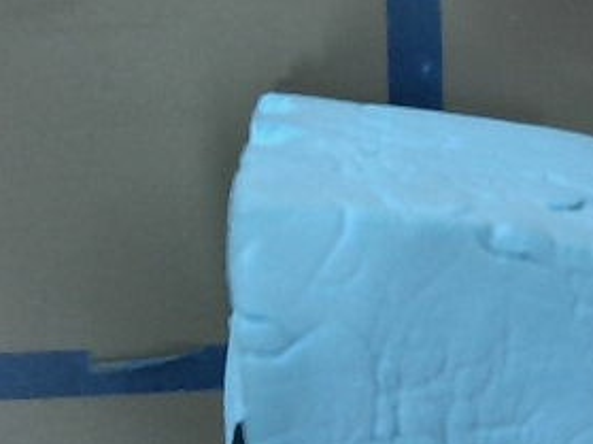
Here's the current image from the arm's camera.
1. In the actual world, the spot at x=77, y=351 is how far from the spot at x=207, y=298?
The distance is about 1.1 in.
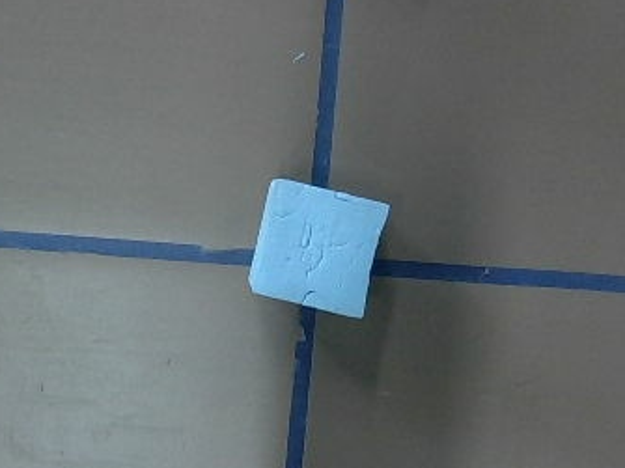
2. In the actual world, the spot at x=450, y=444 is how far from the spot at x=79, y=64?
The distance is about 12.2 in.
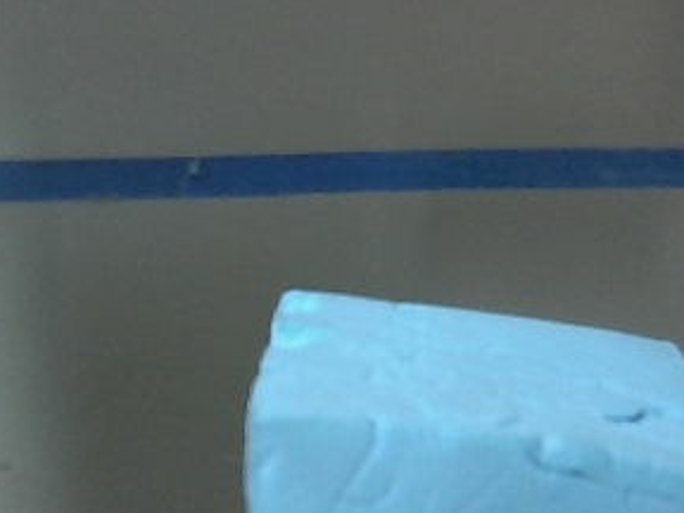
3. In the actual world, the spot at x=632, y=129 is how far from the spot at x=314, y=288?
The distance is about 3.5 in.
